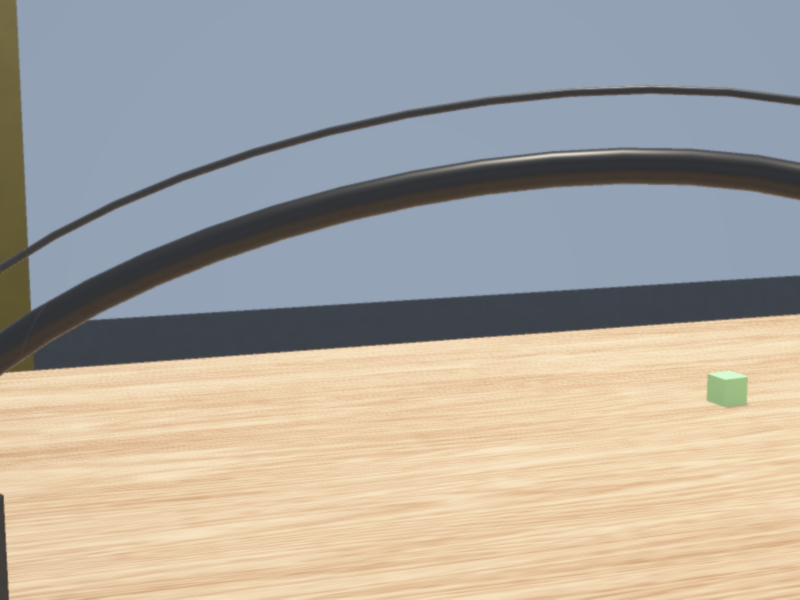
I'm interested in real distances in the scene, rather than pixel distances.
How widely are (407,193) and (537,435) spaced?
1.162ft

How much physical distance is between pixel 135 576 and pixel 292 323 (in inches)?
167.18

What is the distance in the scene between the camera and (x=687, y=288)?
5528 millimetres

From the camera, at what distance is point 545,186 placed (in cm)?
48.5

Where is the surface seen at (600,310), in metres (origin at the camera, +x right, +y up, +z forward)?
(0.719, -0.038, 5.068)

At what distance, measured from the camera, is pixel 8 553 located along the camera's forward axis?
62.3 cm

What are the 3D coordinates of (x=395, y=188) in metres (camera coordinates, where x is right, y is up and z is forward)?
(-0.002, 0.038, 0.485)

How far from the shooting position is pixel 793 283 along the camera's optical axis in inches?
222.14

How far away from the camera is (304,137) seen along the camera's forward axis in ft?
1.734

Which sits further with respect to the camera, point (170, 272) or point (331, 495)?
point (331, 495)

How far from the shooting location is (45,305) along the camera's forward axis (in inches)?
19.23

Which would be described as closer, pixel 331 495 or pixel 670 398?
pixel 331 495

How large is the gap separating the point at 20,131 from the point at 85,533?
180.9 cm

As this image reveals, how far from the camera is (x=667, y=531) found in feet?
2.133

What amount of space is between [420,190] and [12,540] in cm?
28.0

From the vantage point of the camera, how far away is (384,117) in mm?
524

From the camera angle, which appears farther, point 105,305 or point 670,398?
point 670,398
